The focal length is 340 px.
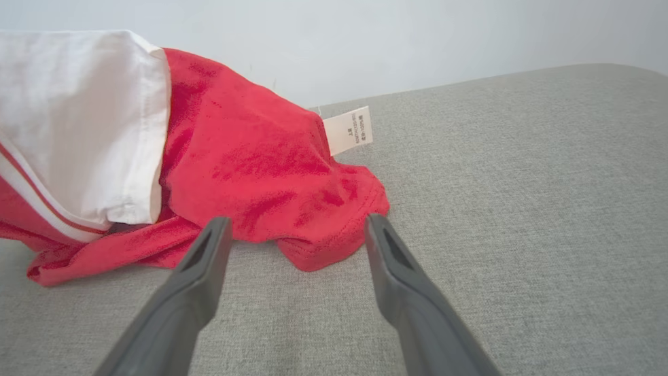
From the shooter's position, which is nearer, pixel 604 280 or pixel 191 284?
pixel 191 284

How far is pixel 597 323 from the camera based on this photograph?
15.1 cm

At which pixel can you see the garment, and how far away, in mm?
(240, 163), 204 mm

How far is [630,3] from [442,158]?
50.5 cm

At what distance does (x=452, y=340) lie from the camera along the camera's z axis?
6.6cm

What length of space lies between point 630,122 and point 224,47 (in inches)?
21.30

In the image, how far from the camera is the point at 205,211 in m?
0.199

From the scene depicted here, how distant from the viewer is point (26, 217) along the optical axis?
19.0 centimetres

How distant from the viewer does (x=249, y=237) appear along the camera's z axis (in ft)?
0.661

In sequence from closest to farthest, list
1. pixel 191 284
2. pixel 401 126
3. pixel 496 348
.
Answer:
pixel 191 284 < pixel 496 348 < pixel 401 126

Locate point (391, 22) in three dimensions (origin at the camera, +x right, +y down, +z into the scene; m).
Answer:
(0.089, -0.257, 0.547)

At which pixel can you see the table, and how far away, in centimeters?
(553, 218), 20.3 centimeters

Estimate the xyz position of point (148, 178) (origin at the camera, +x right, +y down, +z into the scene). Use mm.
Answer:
(-119, -6, 208)

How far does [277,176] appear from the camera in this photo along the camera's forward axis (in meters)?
0.204

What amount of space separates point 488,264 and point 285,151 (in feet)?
0.431

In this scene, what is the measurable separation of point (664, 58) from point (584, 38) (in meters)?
0.141

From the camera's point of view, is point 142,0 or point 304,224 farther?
point 142,0

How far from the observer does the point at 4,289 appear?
0.219 metres

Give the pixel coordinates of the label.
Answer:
(348, 130)

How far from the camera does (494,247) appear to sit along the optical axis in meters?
0.191
